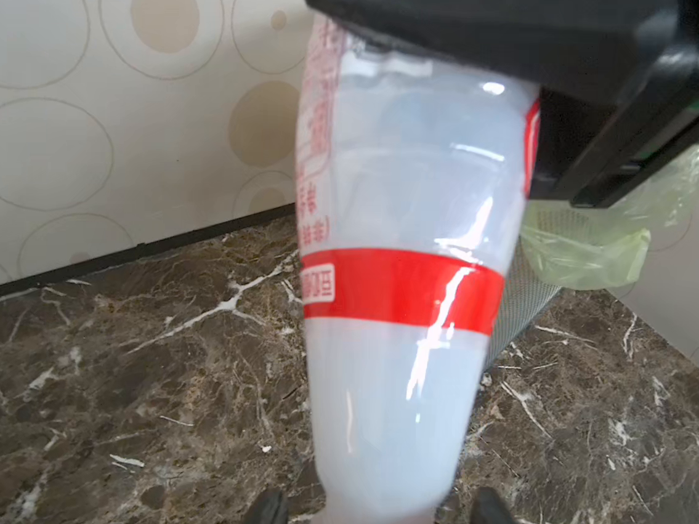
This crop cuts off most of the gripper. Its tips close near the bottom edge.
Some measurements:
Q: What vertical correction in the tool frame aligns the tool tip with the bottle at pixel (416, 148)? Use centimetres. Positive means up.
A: 7.2
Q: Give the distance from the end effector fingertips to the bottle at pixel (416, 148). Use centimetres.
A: 7.6
